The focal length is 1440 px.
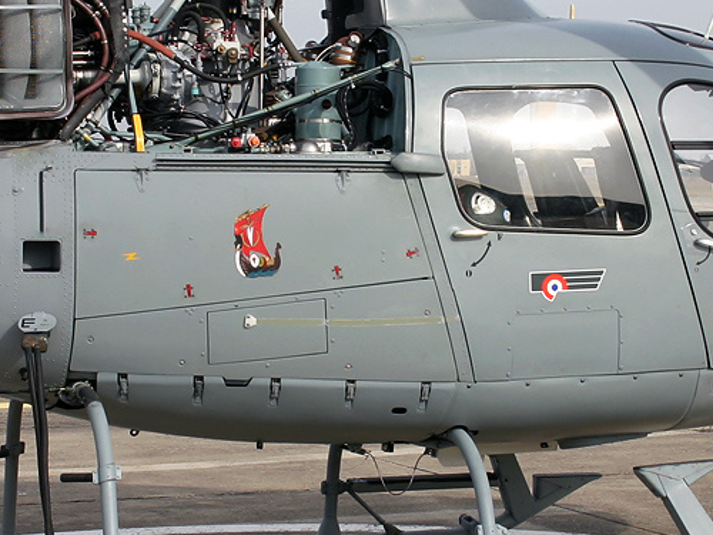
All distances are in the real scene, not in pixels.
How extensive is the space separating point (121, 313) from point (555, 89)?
2.53 m

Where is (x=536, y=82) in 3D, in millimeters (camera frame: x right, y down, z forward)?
(954, -981, 7557)

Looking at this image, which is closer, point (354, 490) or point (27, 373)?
point (27, 373)

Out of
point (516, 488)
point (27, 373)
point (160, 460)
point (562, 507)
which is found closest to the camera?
point (27, 373)

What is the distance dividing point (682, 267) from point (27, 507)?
5678 mm

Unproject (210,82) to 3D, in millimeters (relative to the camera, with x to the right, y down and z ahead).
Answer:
(-800, -1018, 7922)

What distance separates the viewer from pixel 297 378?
24.0ft

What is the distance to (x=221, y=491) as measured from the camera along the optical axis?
11490 millimetres

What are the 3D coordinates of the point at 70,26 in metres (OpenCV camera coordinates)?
(-1.40, -1.19, 7.14)

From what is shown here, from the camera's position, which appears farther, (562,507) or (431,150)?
(562,507)

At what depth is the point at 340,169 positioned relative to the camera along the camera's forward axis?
733 cm

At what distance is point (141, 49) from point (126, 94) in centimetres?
27

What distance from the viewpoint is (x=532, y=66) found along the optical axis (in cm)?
759

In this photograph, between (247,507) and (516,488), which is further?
(247,507)

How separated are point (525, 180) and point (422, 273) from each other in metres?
0.74

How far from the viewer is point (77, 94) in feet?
24.3

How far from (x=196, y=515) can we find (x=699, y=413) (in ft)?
13.7

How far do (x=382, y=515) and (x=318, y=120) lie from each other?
12.6ft

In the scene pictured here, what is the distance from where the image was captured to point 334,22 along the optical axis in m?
8.63

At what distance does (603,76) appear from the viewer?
25.1 feet

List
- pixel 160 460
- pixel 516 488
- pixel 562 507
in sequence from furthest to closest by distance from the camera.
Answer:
pixel 160 460 > pixel 562 507 > pixel 516 488

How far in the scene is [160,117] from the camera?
7932mm

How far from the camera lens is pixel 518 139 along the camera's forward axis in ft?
24.6
